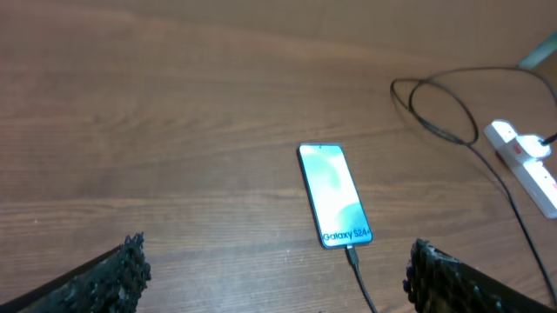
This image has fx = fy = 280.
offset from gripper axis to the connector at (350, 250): 3.6 inches to the right, 7.7 inches down.
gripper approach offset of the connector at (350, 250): 8.0 inches.
